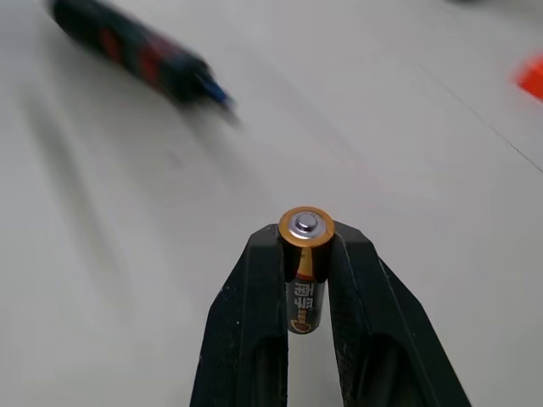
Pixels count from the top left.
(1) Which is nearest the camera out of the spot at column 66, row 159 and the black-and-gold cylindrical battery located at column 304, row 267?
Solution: black-and-gold cylindrical battery located at column 304, row 267
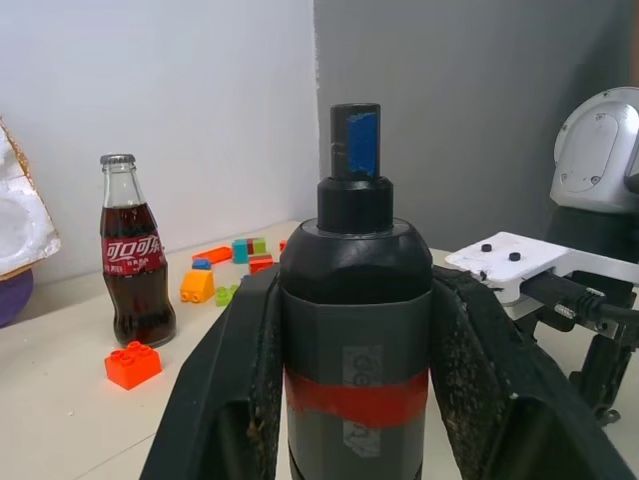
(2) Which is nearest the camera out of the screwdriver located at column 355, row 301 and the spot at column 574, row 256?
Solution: screwdriver located at column 355, row 301
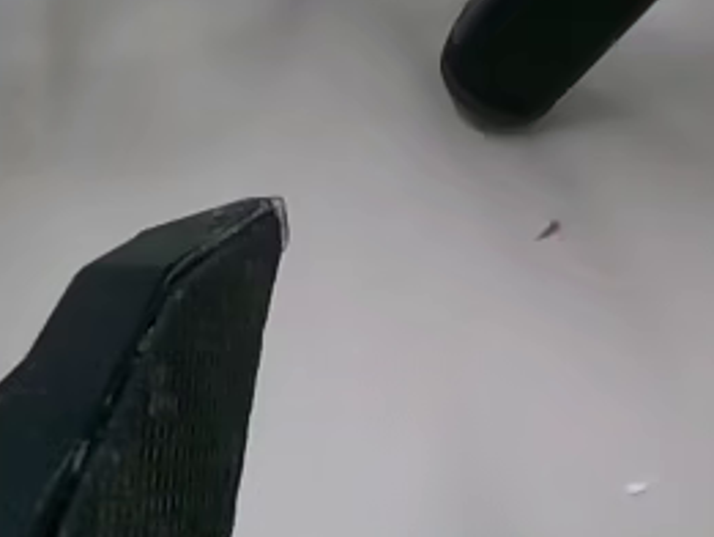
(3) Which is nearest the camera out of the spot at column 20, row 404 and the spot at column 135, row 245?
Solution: spot at column 20, row 404
